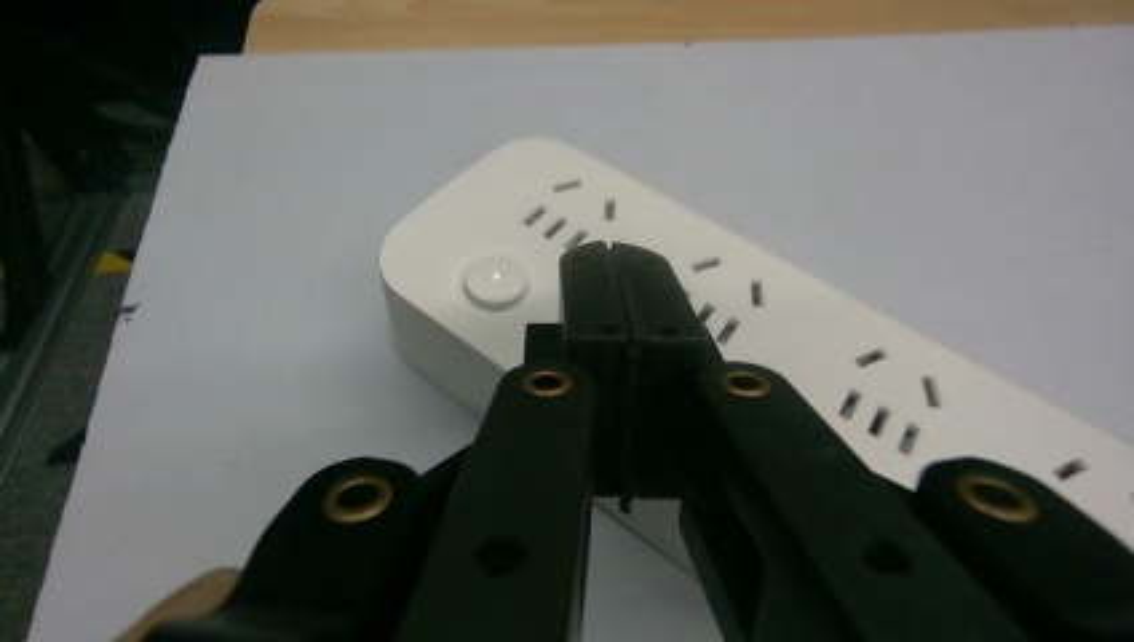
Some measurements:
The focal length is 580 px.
What's the distance to the power strip from the camera position? Answer: 0.12 meters
Would the round button make it through a 0.03 meters-wide passage? Answer: Yes
how far away is the round button from the camera in this shot Answer: 0.13 meters
How far does the power strip at pixel (908, 399) sit from the round button at pixel (493, 274)? Answer: 0.09 meters
